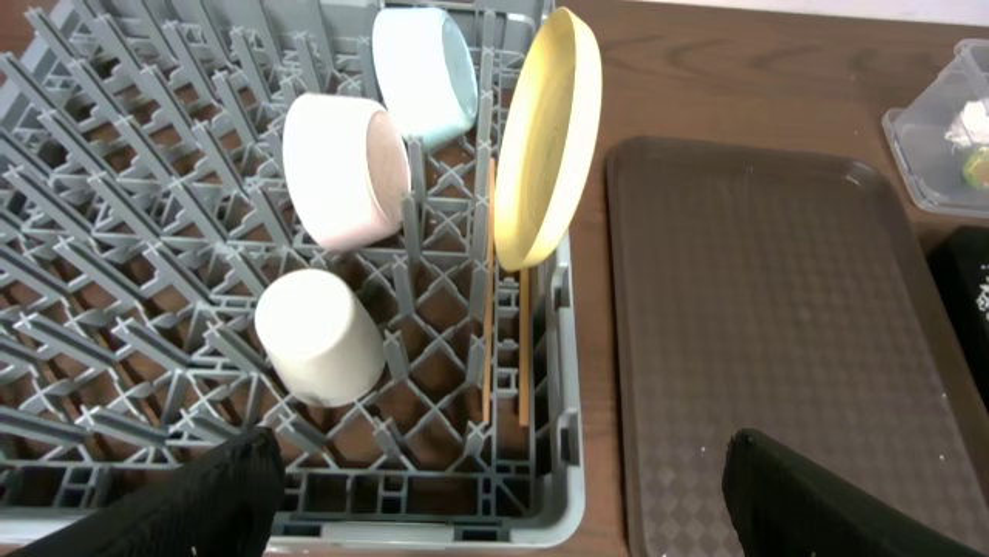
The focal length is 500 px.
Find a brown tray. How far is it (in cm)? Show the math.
Location: (788, 339)
Edge pixels: (620, 348), (955, 341)
Apparent span = sqrt((955 - 620)^2 + (348 - 341)^2) = 335 px
Physical span: about 29.5 cm
Depth = focal length * physical span / apparent span = 500 * 29.5 / 335 = 44.0 cm
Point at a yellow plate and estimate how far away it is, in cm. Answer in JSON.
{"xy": [553, 115], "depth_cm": 39.0}
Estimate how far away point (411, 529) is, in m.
0.257
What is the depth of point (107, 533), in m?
0.058
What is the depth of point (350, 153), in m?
0.324
